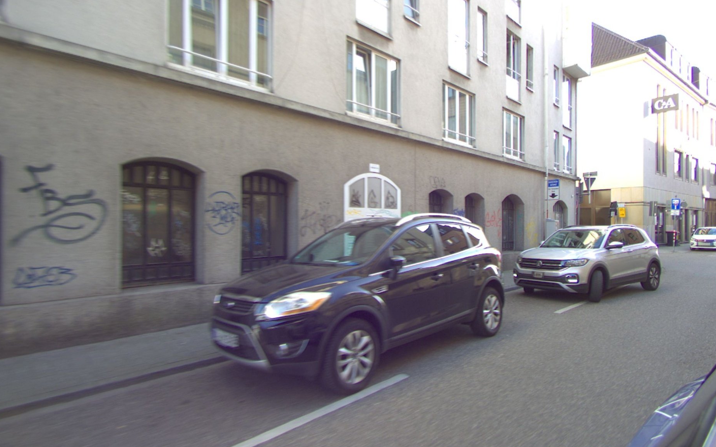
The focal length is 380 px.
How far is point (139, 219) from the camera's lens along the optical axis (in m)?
5.58

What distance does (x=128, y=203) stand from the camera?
5451 mm

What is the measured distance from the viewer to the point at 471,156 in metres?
11.1

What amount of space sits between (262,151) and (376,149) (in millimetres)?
2799

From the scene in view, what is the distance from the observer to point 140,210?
5.58 m

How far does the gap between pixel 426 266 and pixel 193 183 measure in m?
3.96

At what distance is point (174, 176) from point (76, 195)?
138 cm

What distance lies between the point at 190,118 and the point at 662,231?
106 ft

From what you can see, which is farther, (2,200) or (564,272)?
(564,272)

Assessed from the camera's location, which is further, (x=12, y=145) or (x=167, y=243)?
(x=167, y=243)

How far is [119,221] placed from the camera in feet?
17.5

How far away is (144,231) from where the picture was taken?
5984 millimetres

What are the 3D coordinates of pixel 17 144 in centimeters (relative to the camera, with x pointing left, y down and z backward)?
(387, -86, -436)

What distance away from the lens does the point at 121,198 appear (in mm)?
5450

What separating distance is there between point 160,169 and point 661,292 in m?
10.4

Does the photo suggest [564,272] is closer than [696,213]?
Yes

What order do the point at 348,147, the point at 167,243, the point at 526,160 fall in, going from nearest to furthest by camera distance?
the point at 167,243 → the point at 348,147 → the point at 526,160

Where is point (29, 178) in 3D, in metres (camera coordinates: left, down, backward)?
(3.80, -0.51, -4.45)

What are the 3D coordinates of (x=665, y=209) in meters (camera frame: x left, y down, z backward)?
(-21.97, -0.95, -27.43)

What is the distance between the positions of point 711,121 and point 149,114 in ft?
150

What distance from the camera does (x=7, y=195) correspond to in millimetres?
4309

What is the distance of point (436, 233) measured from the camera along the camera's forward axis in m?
4.80

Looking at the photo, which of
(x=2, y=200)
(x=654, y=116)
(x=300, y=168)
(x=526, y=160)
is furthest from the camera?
(x=654, y=116)
